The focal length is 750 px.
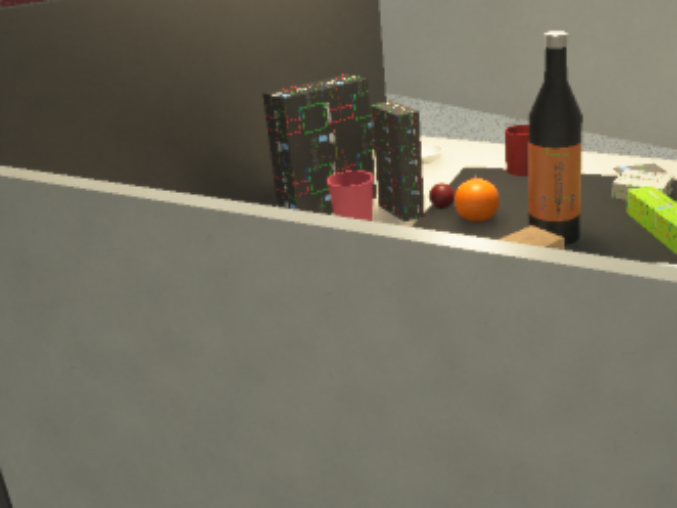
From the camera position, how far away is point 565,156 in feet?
3.295

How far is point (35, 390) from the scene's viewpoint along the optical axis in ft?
2.850

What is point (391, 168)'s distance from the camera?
3.903ft

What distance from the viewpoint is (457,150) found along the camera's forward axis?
1.516 meters

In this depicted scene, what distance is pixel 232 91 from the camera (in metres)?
1.234

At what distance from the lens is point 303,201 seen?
122.3 cm

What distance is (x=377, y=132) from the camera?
1.201m

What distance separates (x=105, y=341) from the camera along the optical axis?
76.5 cm

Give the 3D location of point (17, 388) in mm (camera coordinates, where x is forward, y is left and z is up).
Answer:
(887, 339, -140)

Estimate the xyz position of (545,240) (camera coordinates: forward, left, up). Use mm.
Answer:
(974, -274, 17)

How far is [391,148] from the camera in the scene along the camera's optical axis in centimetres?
117.1
